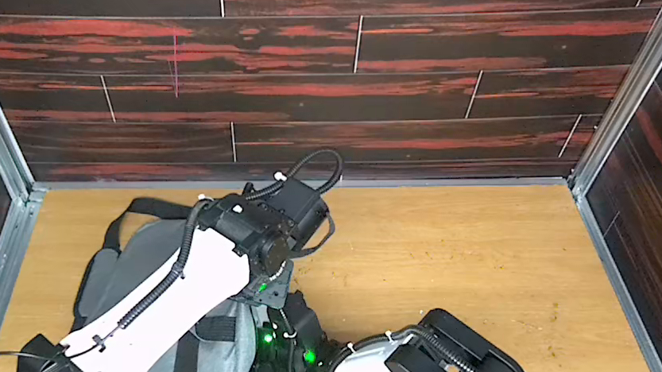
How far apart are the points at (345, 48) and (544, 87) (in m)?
0.388
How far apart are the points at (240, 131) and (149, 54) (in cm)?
23.1
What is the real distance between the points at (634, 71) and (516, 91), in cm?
19.3
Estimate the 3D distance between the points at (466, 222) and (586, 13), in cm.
41.7
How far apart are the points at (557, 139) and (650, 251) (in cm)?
28.0
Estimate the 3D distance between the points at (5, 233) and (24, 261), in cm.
13.4
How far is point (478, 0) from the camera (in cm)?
93.7
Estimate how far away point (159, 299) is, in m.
0.514
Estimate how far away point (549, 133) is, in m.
1.164
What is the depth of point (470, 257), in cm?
110.8
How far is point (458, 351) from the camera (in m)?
0.615
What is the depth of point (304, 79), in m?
1.036
